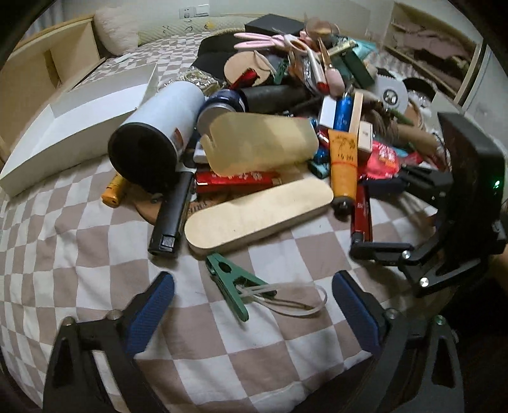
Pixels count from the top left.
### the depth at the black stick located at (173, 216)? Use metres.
0.134

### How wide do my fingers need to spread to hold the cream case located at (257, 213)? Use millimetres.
35

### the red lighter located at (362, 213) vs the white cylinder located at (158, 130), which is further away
red lighter

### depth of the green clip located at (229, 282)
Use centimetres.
11.9

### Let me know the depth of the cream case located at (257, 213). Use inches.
5.8

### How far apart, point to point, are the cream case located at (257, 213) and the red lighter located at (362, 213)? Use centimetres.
9.6

